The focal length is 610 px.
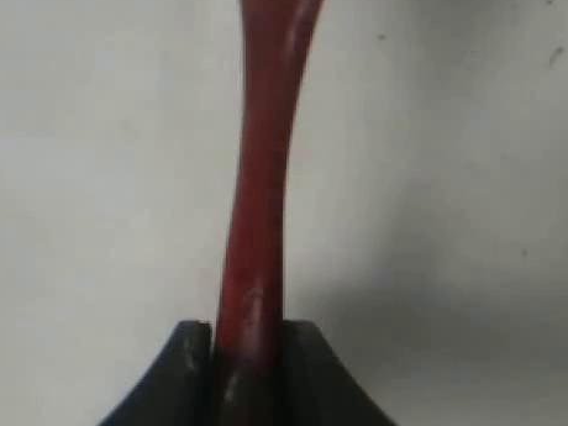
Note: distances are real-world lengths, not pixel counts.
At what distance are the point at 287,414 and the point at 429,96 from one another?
0.260 feet

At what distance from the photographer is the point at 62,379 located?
15.8 centimetres

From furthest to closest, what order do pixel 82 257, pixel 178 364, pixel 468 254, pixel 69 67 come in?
pixel 468 254 > pixel 82 257 > pixel 69 67 > pixel 178 364

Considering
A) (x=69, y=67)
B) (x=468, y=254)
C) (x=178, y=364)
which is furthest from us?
(x=468, y=254)

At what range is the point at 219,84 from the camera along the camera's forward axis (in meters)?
0.130

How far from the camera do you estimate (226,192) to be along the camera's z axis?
142mm

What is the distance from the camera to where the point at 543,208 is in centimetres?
16.3

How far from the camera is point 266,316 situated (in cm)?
10.4

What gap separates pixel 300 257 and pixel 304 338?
1.93 inches

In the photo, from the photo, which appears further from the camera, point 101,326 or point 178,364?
point 101,326

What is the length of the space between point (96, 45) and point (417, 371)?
0.417 feet

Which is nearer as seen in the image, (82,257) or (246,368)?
(246,368)

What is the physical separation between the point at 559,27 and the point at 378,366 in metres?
0.100

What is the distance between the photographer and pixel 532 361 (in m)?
0.189

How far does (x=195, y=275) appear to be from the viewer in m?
0.152

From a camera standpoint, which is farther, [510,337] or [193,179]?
[510,337]

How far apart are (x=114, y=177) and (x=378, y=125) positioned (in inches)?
2.43

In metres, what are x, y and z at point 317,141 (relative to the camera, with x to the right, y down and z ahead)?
(0.008, -0.017, 0.141)

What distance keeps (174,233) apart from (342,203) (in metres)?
0.042

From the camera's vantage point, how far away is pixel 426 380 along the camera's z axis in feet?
0.608

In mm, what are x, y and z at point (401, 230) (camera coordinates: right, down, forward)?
(30, 4, 158)

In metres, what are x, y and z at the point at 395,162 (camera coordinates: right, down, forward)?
(0.027, -0.012, 0.148)

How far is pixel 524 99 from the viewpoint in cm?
14.7
